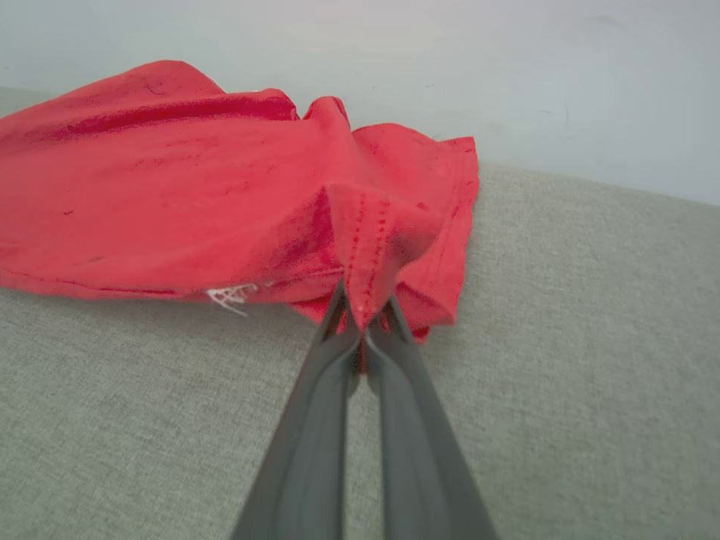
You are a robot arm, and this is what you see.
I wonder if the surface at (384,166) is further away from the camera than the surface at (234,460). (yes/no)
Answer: Yes.
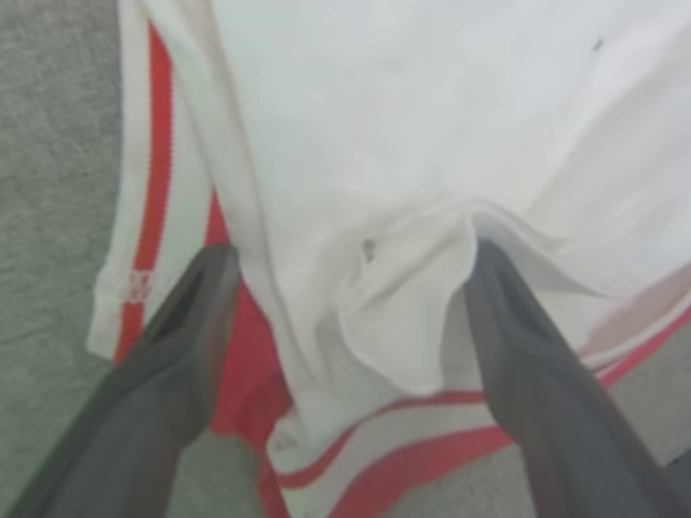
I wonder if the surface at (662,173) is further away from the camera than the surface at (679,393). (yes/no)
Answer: No.
